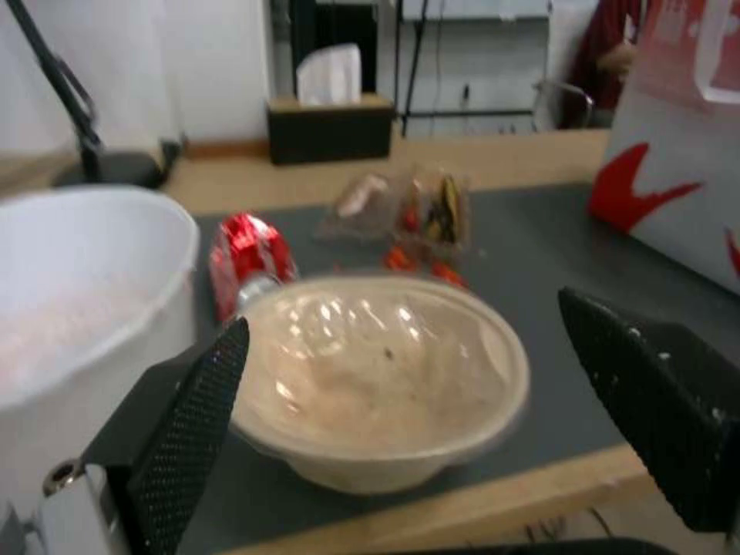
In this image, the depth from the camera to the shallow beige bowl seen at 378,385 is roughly 28.9 centimeters.
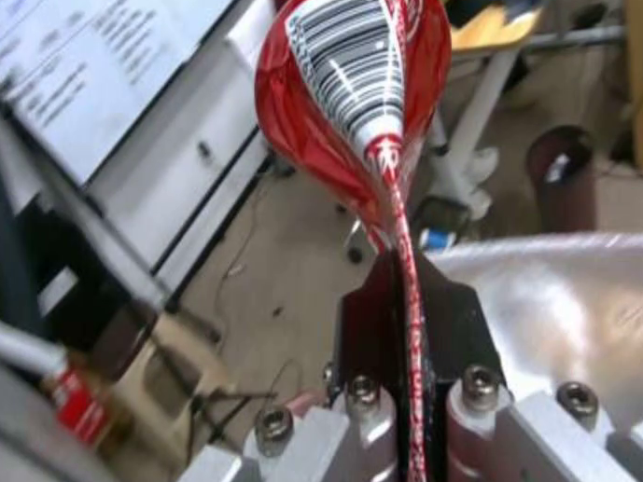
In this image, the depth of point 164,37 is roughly 228.1 centimeters.
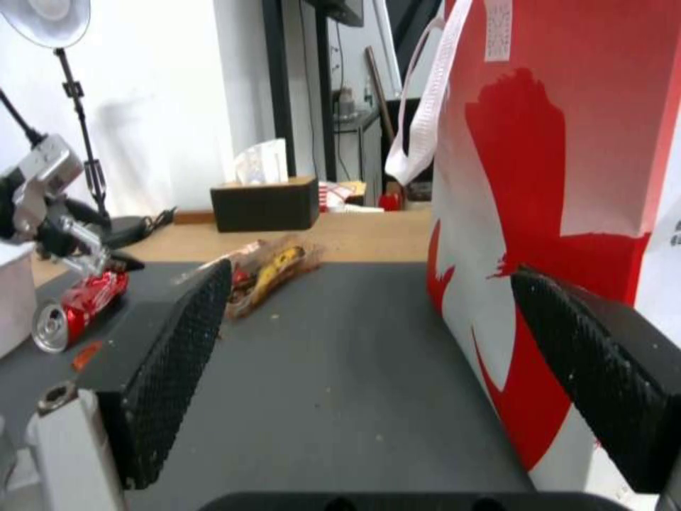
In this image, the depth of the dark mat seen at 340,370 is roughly 37.8 centimeters.
